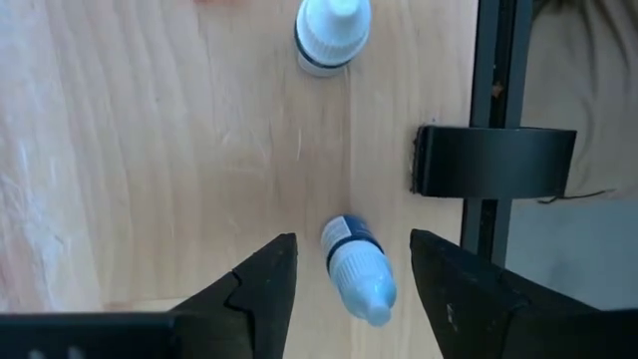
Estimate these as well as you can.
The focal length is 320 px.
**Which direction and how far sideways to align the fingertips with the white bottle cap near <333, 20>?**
0.8 cm to the left

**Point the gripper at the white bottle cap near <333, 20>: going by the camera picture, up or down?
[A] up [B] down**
A

